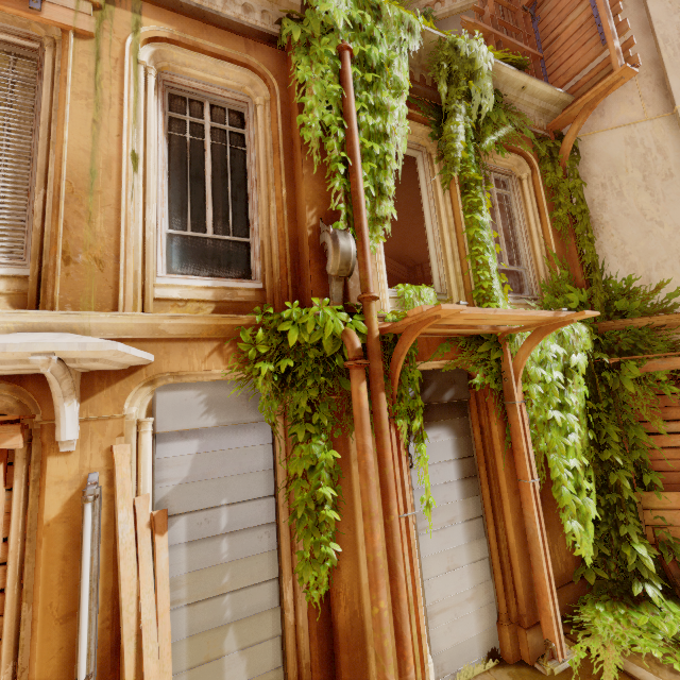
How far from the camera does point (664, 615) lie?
4793 millimetres

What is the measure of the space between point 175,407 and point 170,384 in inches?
9.6

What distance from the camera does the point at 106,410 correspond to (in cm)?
309

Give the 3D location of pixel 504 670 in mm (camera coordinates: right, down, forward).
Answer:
(2103, 4240, 4355)

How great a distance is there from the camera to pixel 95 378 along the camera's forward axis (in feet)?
10.2

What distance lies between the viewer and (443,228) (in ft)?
18.3

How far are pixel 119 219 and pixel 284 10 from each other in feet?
10.9

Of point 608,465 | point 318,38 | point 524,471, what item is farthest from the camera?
point 608,465

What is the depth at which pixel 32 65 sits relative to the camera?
12.5ft

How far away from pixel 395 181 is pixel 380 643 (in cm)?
803

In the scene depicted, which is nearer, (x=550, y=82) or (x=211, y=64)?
(x=211, y=64)

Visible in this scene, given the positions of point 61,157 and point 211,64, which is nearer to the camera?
point 61,157

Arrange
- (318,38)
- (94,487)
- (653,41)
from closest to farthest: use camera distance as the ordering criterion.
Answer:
(94,487) < (318,38) < (653,41)

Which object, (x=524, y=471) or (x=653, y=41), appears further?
(x=653, y=41)

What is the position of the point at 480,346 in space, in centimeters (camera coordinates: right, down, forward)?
(206, 10, 498)

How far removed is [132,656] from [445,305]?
13.0 ft

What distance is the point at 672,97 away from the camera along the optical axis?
646 cm

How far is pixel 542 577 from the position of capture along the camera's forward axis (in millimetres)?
4551

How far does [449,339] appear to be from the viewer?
4.88 meters

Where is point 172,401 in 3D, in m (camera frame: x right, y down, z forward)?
(-1.70, 0.62, 3.46)

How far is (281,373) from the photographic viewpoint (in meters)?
3.69

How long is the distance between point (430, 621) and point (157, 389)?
4.32 metres

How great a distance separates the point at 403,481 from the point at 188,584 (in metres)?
2.41
